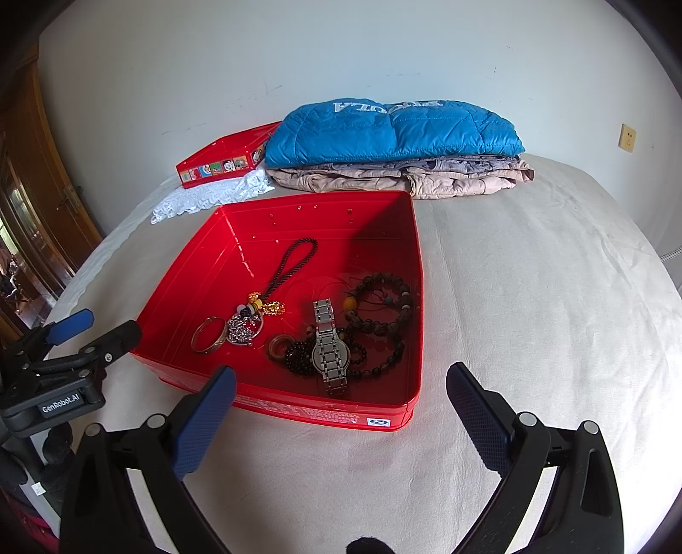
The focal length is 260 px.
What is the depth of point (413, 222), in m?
0.23
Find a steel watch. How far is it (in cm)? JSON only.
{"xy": [330, 350], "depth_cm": 20.4}
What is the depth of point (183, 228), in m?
0.44
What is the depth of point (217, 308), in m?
0.28
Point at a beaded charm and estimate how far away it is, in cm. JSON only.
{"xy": [243, 333], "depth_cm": 24.6}
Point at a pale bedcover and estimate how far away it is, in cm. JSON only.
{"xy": [533, 298], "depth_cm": 22.8}
